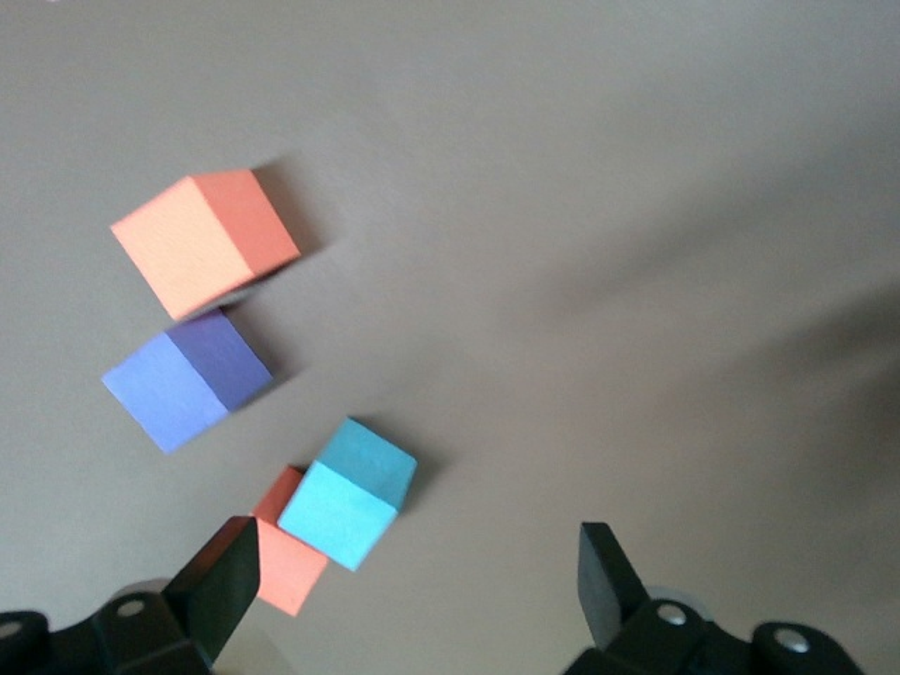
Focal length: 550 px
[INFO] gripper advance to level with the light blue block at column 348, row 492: 17.0 cm
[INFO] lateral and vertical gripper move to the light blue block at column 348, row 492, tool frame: 5.6 cm to the left, then 4.5 cm down
